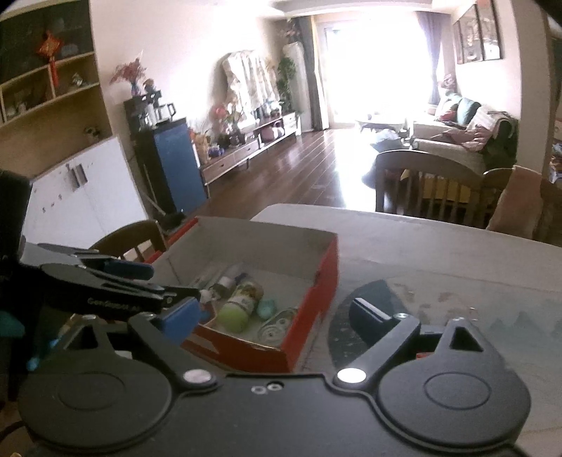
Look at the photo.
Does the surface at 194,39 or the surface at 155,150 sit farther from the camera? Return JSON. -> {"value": "surface at 194,39"}
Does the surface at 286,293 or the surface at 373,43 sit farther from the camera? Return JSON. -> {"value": "surface at 373,43"}
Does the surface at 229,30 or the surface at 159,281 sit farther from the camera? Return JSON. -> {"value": "surface at 229,30"}
